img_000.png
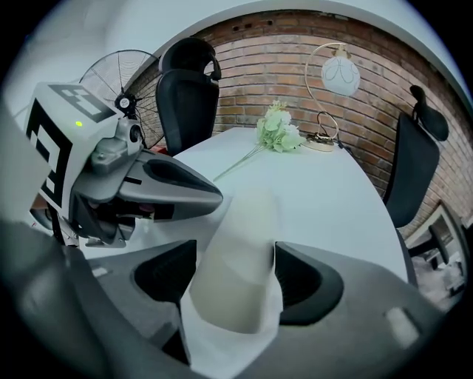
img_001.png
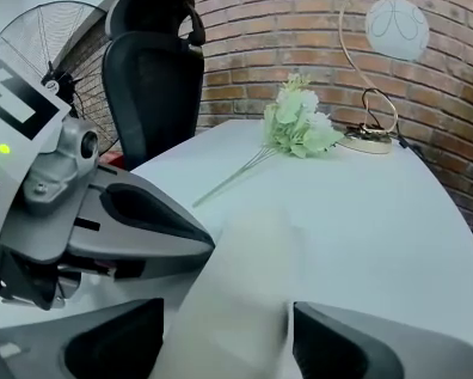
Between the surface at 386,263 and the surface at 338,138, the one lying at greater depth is the surface at 338,138.
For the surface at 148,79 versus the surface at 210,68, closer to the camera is the surface at 148,79.
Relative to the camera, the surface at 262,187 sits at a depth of 25.9 centimetres.
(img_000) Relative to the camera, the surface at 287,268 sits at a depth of 7.8 centimetres.
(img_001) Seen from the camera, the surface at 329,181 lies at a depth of 26.4 centimetres.
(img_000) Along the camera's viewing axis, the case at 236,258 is 11.2 centimetres out.
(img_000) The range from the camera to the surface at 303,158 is 29.2 centimetres.
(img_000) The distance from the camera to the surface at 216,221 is 15.3 centimetres.
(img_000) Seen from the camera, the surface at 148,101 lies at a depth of 90.1 centimetres.
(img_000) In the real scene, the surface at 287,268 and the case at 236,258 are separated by 5.5 centimetres, point to point.
